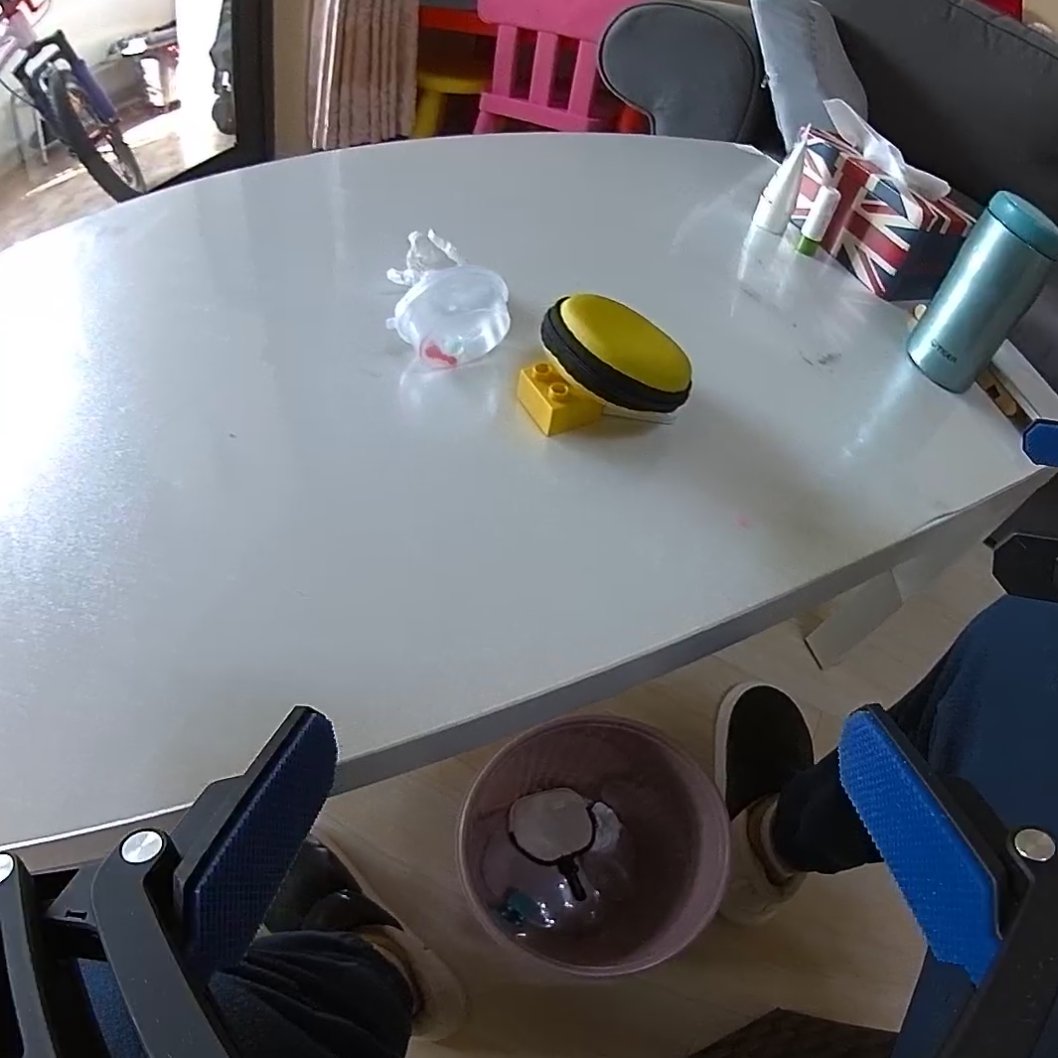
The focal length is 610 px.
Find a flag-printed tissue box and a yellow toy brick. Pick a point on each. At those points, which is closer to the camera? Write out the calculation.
Flag-printed tissue box: at (898, 242), depth ≈ 42.0 cm
Yellow toy brick: at (550, 399), depth ≈ 28.2 cm
Compare the depths: 28.2 < 42.0
Closer: yellow toy brick
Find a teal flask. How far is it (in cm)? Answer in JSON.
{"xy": [997, 273], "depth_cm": 32.2}
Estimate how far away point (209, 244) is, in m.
0.345
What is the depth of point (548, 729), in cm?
46.3
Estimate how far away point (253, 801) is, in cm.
7.8
